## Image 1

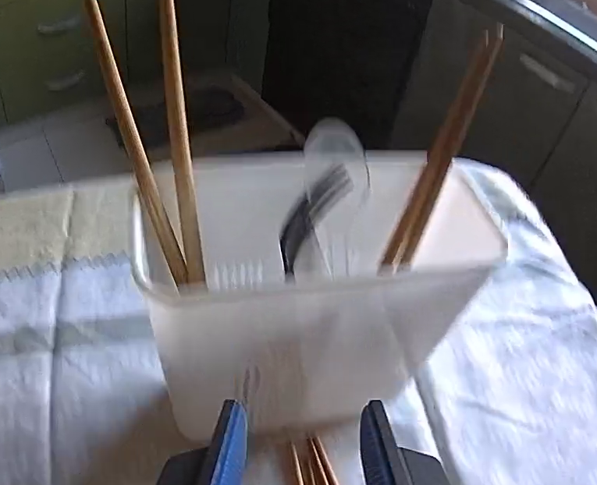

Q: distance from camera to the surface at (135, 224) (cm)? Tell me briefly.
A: I'd say 16.4 cm.
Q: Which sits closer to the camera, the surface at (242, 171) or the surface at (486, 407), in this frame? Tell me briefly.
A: The surface at (242, 171) is in front.
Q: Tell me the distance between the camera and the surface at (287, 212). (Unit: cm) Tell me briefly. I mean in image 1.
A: It's about 20.4 cm away.
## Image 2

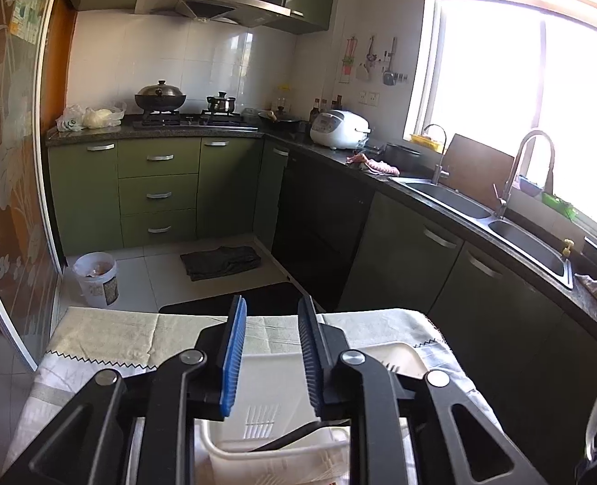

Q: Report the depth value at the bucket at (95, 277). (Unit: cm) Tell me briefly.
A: The depth is 105.2 cm.
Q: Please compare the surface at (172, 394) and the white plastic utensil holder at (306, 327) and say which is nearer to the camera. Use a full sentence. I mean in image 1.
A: The white plastic utensil holder at (306, 327) is nearer the lens.
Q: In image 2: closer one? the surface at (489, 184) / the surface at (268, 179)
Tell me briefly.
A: The surface at (489, 184) is closer.
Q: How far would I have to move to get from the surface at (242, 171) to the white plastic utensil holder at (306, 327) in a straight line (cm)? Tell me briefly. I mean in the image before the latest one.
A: Looks like 6.8 cm.
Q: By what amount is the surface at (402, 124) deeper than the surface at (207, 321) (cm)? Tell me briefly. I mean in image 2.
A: 109.4 cm more distance.
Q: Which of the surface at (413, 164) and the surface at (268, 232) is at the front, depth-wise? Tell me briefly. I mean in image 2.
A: The surface at (413, 164), by the look of it.
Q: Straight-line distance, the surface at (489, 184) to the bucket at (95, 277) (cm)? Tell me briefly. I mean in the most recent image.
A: My estimate is 186.2 cm.
